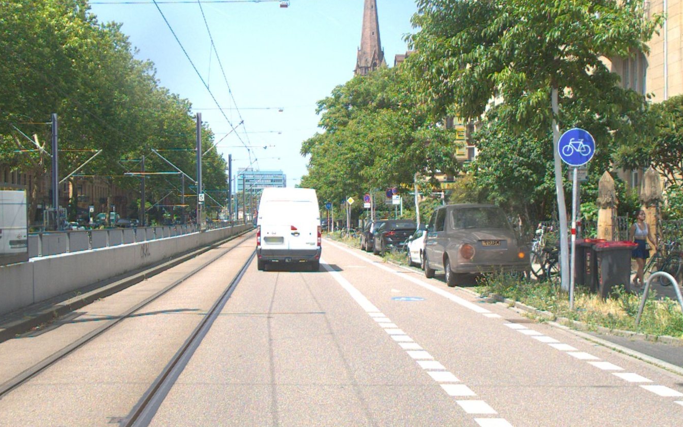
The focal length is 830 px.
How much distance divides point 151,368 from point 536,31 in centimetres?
887

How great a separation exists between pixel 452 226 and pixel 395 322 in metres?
6.95

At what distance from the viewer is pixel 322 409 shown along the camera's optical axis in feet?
23.0

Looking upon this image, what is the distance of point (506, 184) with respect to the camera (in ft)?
95.9

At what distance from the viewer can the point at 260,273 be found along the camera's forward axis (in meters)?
25.2

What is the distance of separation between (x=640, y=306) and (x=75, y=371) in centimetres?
939

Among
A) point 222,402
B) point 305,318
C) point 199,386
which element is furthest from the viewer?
point 305,318

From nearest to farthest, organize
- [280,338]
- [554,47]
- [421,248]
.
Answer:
[280,338], [554,47], [421,248]

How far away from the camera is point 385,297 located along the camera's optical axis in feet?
57.9

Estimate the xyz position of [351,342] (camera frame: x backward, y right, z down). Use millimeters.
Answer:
(-10971, 138, 1637)

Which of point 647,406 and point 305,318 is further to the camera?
point 305,318

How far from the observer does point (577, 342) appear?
445 inches

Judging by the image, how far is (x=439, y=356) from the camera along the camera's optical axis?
32.6 feet

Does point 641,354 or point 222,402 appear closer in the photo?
point 222,402

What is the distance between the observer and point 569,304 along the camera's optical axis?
14705 mm

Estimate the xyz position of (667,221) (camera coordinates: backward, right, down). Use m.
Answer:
(-20.06, 7.75, 0.19)

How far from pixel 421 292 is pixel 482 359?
29.4ft

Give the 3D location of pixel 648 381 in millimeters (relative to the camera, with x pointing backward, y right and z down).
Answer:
(-8621, 3143, 1640)

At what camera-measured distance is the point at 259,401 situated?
7.23 meters

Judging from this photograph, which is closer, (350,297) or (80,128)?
(350,297)

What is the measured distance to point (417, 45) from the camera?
15236mm

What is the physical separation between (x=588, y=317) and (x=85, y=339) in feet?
25.0

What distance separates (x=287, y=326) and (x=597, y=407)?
5.97 metres
